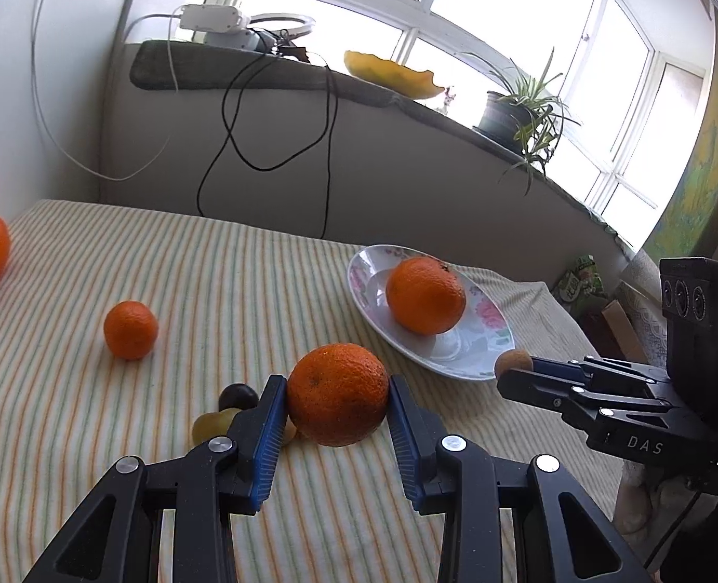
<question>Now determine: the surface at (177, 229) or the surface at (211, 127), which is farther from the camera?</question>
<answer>The farther one is the surface at (211, 127).</answer>
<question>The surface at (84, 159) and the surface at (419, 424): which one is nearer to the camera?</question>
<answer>The surface at (419, 424) is closer.</answer>
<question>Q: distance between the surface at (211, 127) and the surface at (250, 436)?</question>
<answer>It comes to 48.2 centimeters.</answer>
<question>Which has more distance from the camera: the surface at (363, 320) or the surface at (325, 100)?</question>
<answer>The farther one is the surface at (325, 100).</answer>
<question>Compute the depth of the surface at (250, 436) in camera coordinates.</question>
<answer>Approximately 7.9 centimeters.</answer>
